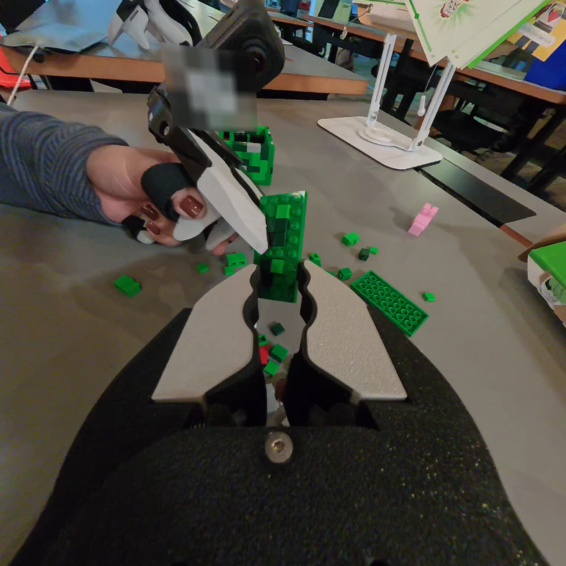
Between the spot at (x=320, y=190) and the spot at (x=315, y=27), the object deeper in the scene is the spot at (x=315, y=27).
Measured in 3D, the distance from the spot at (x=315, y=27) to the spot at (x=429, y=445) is 351.3 cm.
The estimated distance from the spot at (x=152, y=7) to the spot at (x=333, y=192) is 52.4 cm.
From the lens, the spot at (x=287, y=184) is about 32.4 cm away.
